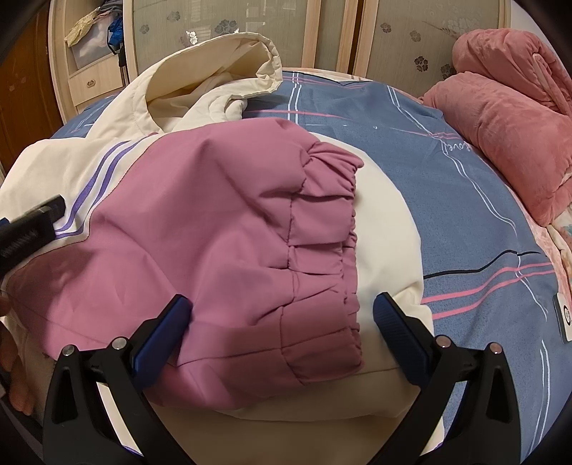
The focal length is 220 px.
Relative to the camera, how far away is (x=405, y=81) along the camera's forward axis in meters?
0.72

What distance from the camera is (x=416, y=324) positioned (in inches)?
2.91

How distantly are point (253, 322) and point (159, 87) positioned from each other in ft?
1.11

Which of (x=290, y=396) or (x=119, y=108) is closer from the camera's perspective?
(x=290, y=396)

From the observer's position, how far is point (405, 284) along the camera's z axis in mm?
105

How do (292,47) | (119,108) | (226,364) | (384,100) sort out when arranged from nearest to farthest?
(226,364)
(119,108)
(384,100)
(292,47)

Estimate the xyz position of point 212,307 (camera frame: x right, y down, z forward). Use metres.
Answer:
(-0.033, 0.034, 0.095)

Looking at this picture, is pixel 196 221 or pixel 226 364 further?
pixel 196 221

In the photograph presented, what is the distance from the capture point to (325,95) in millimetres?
465

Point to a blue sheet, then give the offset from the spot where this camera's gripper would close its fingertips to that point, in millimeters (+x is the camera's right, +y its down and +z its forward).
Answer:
(464, 200), offset (266, -86, 109)

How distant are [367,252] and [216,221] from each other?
82 millimetres

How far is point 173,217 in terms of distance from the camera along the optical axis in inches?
4.27

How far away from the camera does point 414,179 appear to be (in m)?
0.25

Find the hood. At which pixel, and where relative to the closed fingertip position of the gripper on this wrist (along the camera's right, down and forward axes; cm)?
(228, 60), offset (-9.7, -34.7, 16.7)

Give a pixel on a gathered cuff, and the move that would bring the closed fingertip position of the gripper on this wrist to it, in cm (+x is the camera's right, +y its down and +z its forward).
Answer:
(332, 233), offset (2.2, -3.7, -2.8)

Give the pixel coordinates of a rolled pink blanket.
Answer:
(507, 118)

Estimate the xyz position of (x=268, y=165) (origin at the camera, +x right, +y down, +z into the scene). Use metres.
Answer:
(-0.007, -0.034, 0.104)

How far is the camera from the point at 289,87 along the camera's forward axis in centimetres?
48.5

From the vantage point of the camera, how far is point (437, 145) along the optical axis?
34.2 centimetres

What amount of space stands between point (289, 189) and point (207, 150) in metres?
0.05

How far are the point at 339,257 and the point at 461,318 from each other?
0.14 m
